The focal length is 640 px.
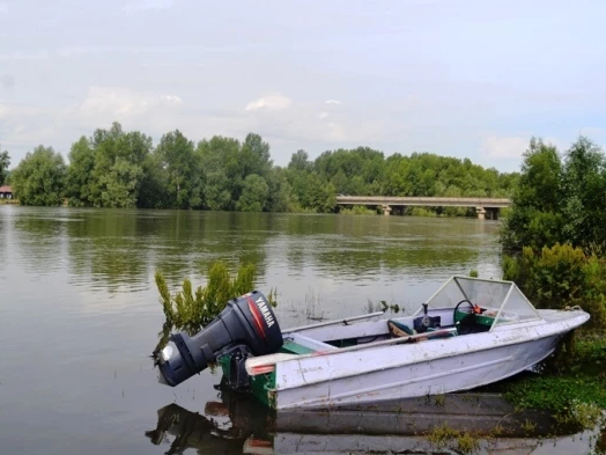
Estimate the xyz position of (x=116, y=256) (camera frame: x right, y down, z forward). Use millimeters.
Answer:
(-8397, 1301, 28642)

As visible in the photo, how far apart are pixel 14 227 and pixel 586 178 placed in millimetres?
38421

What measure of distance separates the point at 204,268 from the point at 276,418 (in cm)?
1707

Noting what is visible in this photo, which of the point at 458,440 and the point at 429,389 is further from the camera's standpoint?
the point at 429,389

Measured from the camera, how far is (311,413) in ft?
28.4

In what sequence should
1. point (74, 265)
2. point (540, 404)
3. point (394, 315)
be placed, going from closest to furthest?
point (540, 404) < point (394, 315) < point (74, 265)

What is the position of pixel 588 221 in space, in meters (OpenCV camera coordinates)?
(12.97, -0.26, 29.16)

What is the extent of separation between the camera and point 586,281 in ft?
56.8

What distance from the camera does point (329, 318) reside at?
52.3ft

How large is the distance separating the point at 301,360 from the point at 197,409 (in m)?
1.84

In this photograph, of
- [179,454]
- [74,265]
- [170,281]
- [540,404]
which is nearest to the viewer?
[179,454]

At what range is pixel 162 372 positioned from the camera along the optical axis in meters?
8.73

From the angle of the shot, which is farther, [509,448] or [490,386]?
[490,386]

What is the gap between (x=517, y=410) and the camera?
360 inches

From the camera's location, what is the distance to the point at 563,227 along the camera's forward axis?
1195 inches

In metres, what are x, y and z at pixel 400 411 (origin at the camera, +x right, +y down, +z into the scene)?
(1.37, 2.59, 8.99)

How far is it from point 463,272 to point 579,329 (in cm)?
1297

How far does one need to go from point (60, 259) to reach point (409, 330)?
19.6 m

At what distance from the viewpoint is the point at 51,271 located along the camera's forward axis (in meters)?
23.1

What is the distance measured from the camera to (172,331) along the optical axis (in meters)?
13.9

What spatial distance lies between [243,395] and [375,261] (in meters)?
22.3

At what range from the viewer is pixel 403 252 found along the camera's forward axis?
3704 cm

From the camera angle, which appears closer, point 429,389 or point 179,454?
point 179,454
